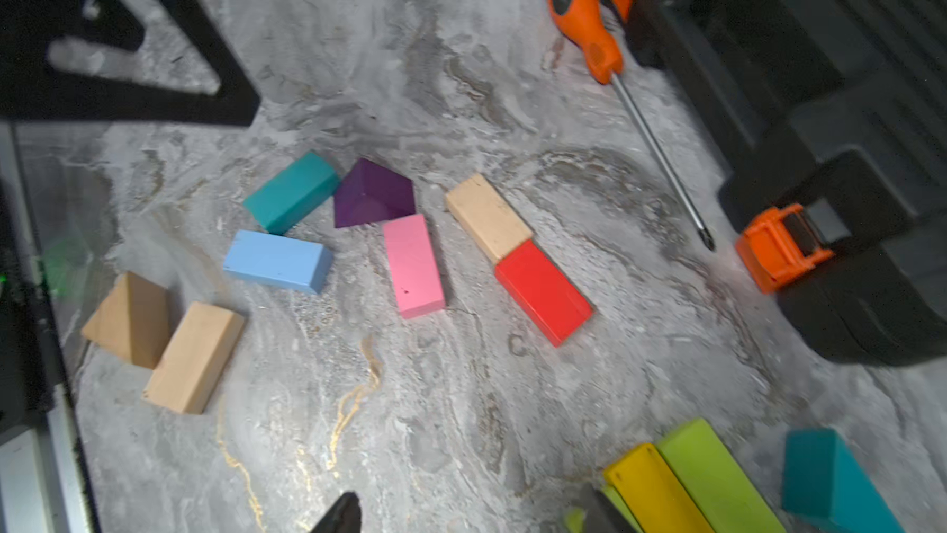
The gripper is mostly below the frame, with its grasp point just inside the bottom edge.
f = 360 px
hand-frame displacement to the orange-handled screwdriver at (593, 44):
9.0 centimeters to the right, 13.7 centimeters up, 27.0 centimeters forward
